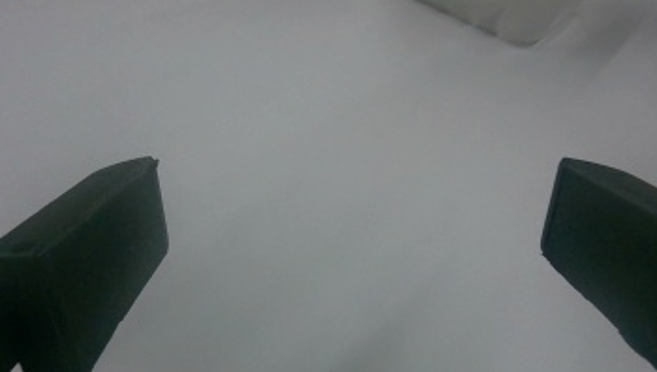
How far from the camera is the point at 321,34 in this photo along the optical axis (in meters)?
0.32

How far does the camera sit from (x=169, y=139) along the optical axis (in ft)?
0.74

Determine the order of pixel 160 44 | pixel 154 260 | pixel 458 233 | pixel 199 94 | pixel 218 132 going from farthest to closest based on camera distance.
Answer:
pixel 160 44
pixel 199 94
pixel 218 132
pixel 458 233
pixel 154 260

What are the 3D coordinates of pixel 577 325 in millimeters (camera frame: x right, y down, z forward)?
(108, 61, 175)

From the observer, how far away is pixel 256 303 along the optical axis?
16.8 cm

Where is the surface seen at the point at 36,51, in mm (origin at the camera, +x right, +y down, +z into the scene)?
(-194, -89, 269)

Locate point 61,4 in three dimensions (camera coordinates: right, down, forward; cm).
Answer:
(-20.6, -14.0, 31.2)

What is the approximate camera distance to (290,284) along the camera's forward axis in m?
0.17

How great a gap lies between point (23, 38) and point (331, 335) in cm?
28.8

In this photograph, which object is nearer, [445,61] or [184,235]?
[184,235]

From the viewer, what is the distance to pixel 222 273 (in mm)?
175

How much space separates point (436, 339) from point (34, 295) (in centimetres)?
14.6

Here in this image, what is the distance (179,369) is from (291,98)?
172 mm

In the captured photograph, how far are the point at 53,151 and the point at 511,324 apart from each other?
238 millimetres

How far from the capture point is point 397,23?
0.35 metres

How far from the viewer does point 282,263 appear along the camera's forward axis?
182mm

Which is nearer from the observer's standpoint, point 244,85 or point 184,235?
point 184,235

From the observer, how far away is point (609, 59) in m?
0.35

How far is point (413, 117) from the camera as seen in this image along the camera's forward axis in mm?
264

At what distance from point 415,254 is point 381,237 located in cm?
1.8

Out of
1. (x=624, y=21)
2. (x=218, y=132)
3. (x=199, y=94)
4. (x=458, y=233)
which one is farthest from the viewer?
(x=624, y=21)

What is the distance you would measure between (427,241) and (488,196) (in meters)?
0.05

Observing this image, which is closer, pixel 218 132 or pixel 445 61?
pixel 218 132
